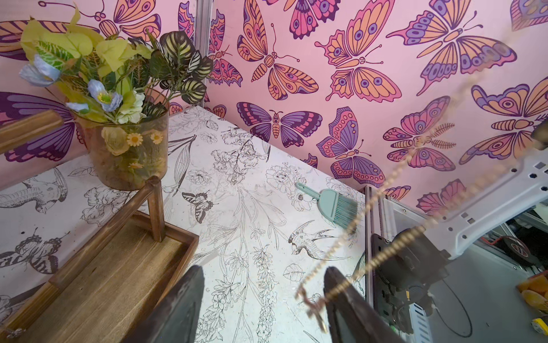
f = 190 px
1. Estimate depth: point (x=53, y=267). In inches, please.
About 11.8 inches from the camera.
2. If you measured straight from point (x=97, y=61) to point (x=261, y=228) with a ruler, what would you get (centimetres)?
They're about 41.1 centimetres apart.
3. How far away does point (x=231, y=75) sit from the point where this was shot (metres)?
I'd say 0.714 metres.
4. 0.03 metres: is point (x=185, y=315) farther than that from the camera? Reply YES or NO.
YES
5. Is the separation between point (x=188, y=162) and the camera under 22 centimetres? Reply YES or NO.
NO
